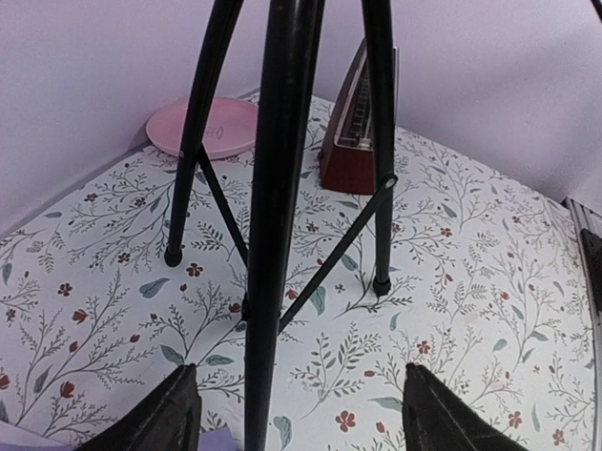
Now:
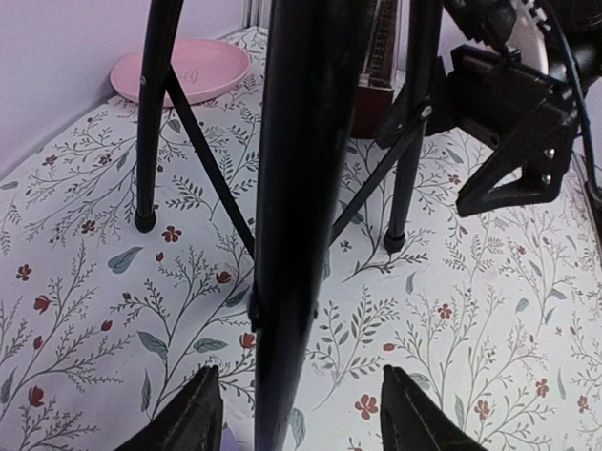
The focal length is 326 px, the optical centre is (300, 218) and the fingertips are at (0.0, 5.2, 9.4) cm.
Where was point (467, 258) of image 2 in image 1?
[449, 302]
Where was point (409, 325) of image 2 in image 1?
[389, 357]
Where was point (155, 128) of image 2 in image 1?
[188, 188]
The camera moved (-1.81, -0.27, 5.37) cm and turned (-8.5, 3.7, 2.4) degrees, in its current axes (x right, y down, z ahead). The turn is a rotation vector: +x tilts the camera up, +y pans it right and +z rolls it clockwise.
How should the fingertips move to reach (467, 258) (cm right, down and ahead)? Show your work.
Same point in image 1: (449, 302)
Lens distortion: large, but it has little effect on this depth
Without the rotation = (449, 302) rotated by (8.5, -3.7, -2.4) degrees = (423, 245)
Disparity in x = 423 - 467 = -44 px
Pixels from centre = 423 - 300 = 123 px
Depth = (focal length · move right - pixels from centre · move ahead) / disparity = (326 · (-1.81) - 123 · 5.37) / (-44) = (-590.06 - 660.51) / (-44) = -1250.57 / (-44) = 28.4 cm
Right of the camera ≈ 16.0 cm
Down from the camera ≈ 3.8 cm
Offset = (right, down, depth) - fingertips = (16.0, 3.8, 28.4) - (0.0, 5.2, 9.4) = (16.0, -1.4, 19.0) cm
Would the fingertips close on that exact spot? no
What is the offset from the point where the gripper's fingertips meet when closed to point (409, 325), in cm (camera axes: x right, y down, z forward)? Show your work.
Same point in image 1: (389, 357)
Lens distortion: large, but it has little effect on this depth
Without the rotation = (389, 357) rotated by (8.5, -3.7, -2.4) degrees = (367, 298)
Disparity in x = 367 - 409 = -42 px
Pixels from centre = 367 - 300 = 67 px
Depth = (focal length · move right - pixels from centre · move ahead) / disparity = (326 · (-1.81) - 67 · 5.37) / (-42) = (-590.06 - 359.79) / (-42) = -949.85 / (-42) = 22.6 cm
Right of the camera ≈ 8.2 cm
Down from the camera ≈ 8.0 cm
Offset = (right, down, depth) - fingertips = (8.2, 8.0, 22.6) - (0.0, 5.2, 9.4) = (8.2, 2.8, 13.2) cm
Would the fingertips close on that exact spot? no
